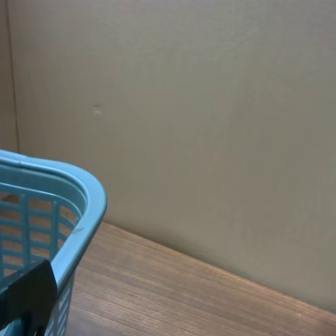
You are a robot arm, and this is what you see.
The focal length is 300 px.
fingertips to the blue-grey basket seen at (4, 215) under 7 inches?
No
